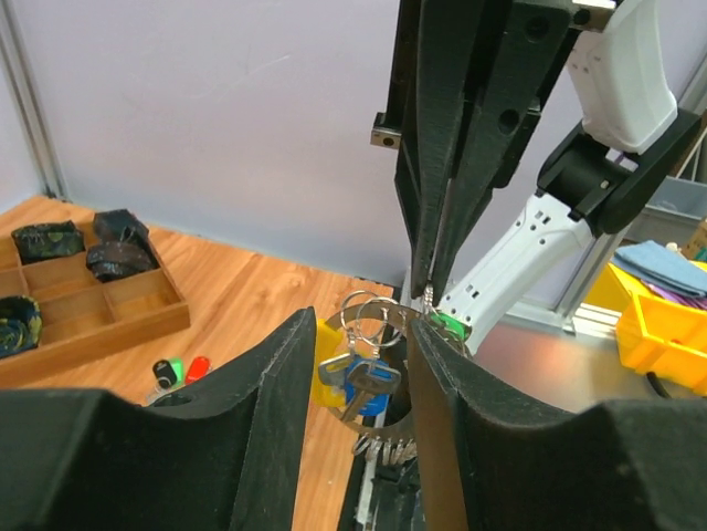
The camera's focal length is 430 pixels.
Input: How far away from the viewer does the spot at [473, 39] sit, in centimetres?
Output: Estimated at 15.5 cm.
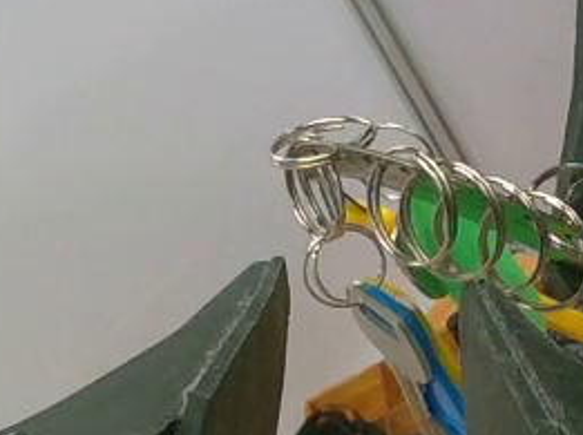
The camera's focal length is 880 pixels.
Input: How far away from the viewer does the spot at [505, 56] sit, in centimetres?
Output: Estimated at 90.6 cm.
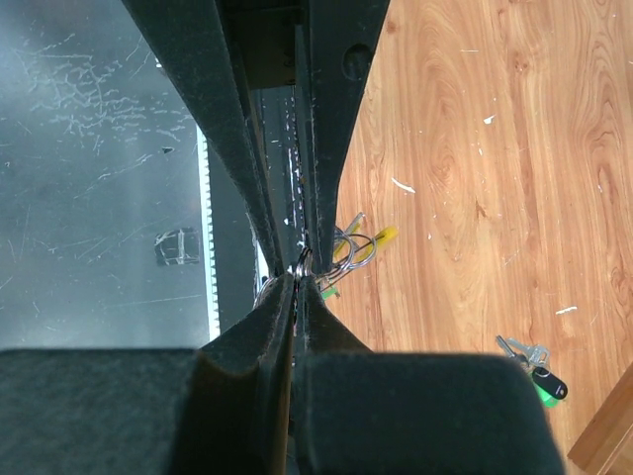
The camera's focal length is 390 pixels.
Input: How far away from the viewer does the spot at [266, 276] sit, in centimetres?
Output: Estimated at 48.7 cm.
